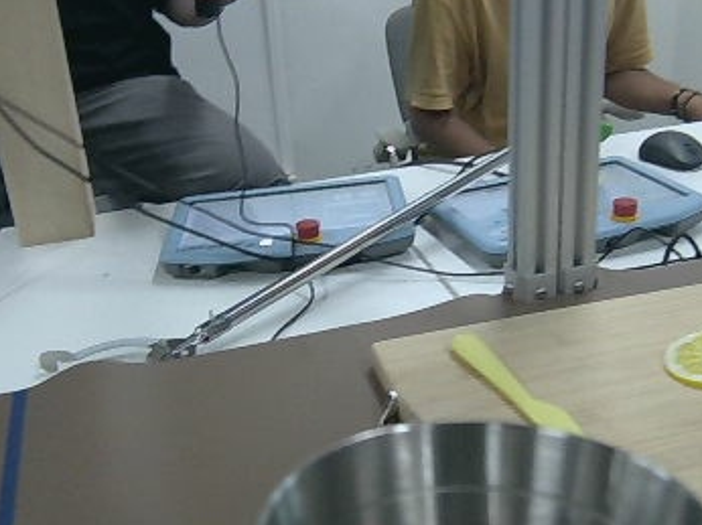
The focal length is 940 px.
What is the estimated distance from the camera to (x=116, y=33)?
1.566 metres

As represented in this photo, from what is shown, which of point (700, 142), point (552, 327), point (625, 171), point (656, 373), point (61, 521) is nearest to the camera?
point (61, 521)

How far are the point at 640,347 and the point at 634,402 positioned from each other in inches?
2.71

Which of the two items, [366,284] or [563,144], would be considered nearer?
[563,144]

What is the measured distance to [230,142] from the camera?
57.26 inches

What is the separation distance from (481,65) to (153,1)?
24.47 inches

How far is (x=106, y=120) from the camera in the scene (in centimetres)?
150.4

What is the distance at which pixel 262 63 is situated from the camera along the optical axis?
2559mm

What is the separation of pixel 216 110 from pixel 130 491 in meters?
1.061

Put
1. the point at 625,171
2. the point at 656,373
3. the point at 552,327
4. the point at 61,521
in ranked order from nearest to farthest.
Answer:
the point at 61,521, the point at 656,373, the point at 552,327, the point at 625,171

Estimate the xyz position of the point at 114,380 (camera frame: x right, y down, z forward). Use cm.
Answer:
(-16.4, 8.2, 66.1)

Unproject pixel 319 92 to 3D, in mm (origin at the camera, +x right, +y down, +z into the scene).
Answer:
(-86, -472, 2637)

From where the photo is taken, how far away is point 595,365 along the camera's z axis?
59.5 cm

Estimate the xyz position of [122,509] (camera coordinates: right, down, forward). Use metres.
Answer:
(-0.127, 0.138, 0.528)

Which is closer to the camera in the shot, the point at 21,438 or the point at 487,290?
the point at 21,438

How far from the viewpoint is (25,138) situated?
119.4 cm

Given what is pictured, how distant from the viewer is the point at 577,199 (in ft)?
2.282

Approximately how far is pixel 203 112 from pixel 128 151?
5.17 inches

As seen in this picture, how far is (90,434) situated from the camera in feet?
1.977

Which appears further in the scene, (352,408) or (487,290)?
(487,290)

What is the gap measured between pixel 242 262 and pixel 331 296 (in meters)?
0.122

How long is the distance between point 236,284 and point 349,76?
1.673 metres

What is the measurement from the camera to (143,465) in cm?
56.8
